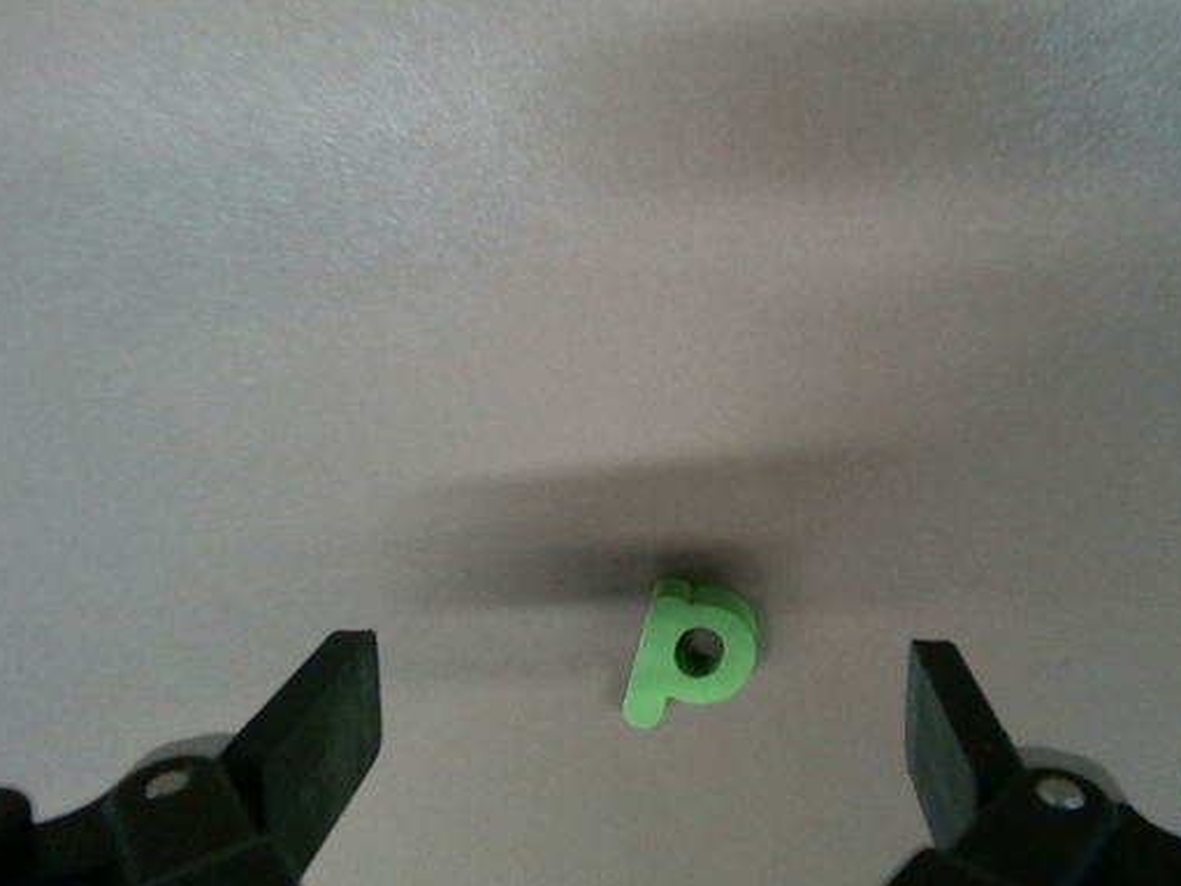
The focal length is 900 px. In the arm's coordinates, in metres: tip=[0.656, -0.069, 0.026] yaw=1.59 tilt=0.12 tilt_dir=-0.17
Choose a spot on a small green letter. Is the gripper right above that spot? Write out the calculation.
Small green letter: at (680, 669)
Going straight down, the gripper lands at: (653, 616)
Error right in the image ≈ 0.005 m
Error up in the image ≈ -0.013 m
Image right, in the arm's axes = (cos(yaw), sin(yaw)) = (cos(1.59), sin(1.59)) = (-0.019, 1.000)
Image up, in the arm's axes = (-sin(yaw), cos(yaw)) = (-1.000, -0.019)
Move = error right × image right + error up × image up = 0.005 × (-0.019, 1.000) + (-0.013) × (-1.000, -0.019) = (0.013, 0.005) m
Goal = tip + move = (0.656, -0.069) + (0.013, 0.005) = (0.669, -0.064) m
Distance to move = √(0.013² + 0.005²) = 0.014 m
Lined up (within 0.02 m)? 0.014 < 0.02, so yes
